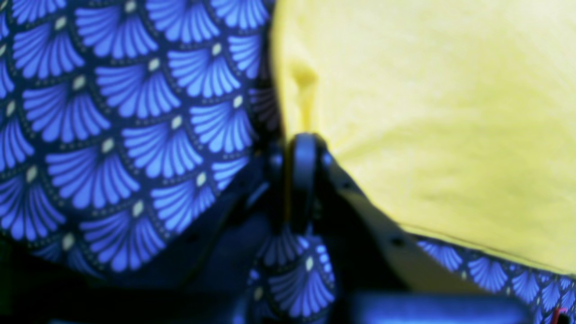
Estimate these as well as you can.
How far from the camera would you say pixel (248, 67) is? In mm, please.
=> 118 millimetres
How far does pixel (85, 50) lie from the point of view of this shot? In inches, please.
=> 4.0 inches
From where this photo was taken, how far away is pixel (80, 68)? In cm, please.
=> 10.0 centimetres
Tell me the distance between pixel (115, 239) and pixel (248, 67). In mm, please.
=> 95 millimetres
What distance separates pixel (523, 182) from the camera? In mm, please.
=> 165 millimetres
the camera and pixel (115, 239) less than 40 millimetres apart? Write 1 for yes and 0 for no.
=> 0
